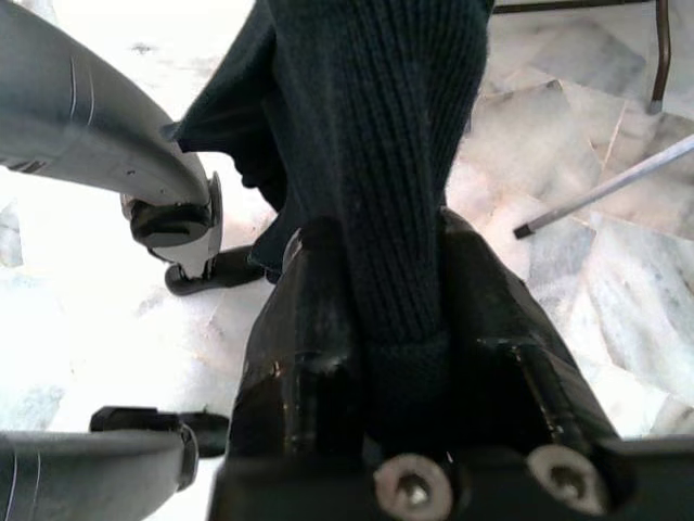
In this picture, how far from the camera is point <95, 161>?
31.3 centimeters.
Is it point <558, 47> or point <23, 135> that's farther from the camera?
Point <558, 47>.
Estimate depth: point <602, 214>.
86.6 centimeters.
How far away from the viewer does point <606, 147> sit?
91.1 centimeters.
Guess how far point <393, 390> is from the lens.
6.3 centimeters.
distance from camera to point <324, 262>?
6.9 centimeters.
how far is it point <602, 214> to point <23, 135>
92.9 centimeters.
